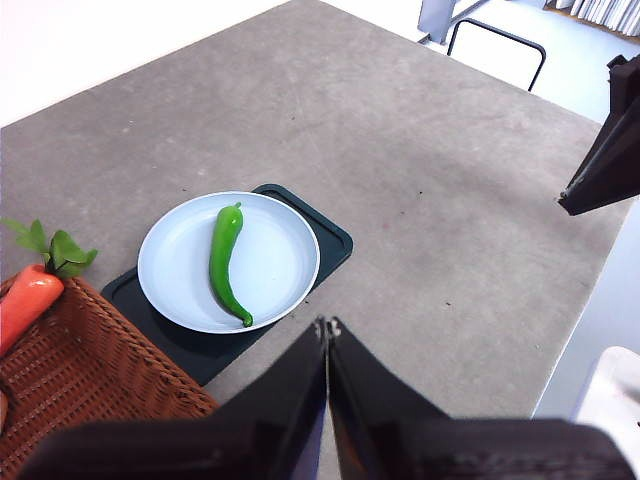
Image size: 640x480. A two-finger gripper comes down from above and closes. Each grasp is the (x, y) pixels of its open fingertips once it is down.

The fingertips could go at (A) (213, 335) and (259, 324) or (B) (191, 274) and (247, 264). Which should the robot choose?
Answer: B

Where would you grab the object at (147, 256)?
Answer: [[197, 266], [241, 260]]

